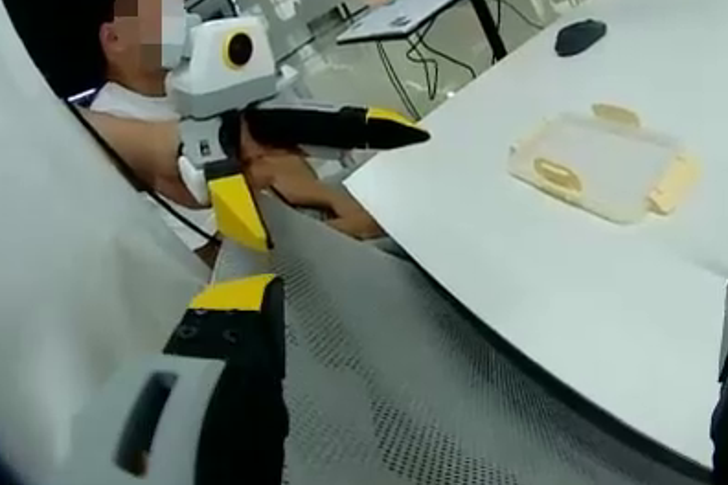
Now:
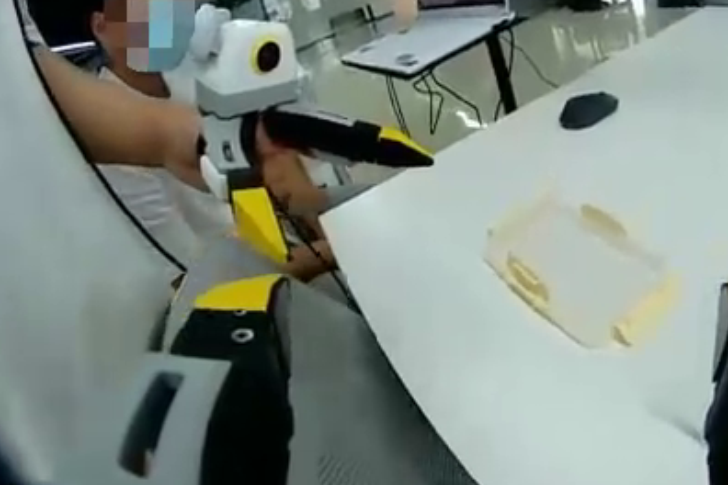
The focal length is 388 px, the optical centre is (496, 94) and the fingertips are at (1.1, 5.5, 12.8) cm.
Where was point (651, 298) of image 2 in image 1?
[677, 168]
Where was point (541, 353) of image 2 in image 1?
[584, 237]
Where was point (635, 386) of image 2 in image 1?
[675, 247]
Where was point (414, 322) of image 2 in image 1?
[455, 242]
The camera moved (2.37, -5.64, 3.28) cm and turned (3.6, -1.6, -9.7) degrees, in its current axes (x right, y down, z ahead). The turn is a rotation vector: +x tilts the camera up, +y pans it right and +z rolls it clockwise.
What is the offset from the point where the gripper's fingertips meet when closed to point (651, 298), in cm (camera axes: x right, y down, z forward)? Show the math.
Same point in image 1: (677, 168)
Lens distortion: too large to triangulate
Depth ≈ 27.5 cm
Right of the camera ≈ 13.0 cm
Down from the camera ≈ 17.1 cm
Offset = (right, down, depth) - fingertips = (13.0, 17.1, 27.5) - (1.1, 5.5, 12.8) = (11.9, 11.6, 14.7) cm
Between the fingers? no
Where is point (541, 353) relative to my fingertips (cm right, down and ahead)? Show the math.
Same point in image 1: (584, 237)
Lens distortion: too large to triangulate
Depth ≈ 25.5 cm
Right of the camera ≈ 3.5 cm
Down from the camera ≈ 20.4 cm
Offset = (right, down, depth) - fingertips = (3.5, 20.4, 25.5) - (1.1, 5.5, 12.8) = (2.4, 14.9, 12.7) cm
Between the fingers? no
